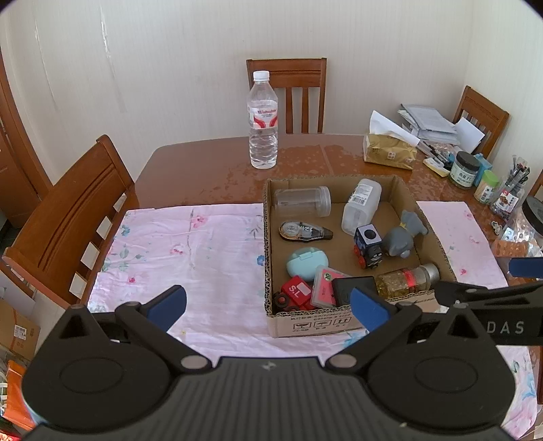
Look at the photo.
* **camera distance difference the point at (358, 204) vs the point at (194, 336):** 5.6 centimeters.
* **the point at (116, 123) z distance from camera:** 119.6 centimeters.
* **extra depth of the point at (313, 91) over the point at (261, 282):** 75.2 centimeters.
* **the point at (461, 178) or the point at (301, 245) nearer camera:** The point at (301, 245).
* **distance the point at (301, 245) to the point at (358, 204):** 10.8 centimeters.
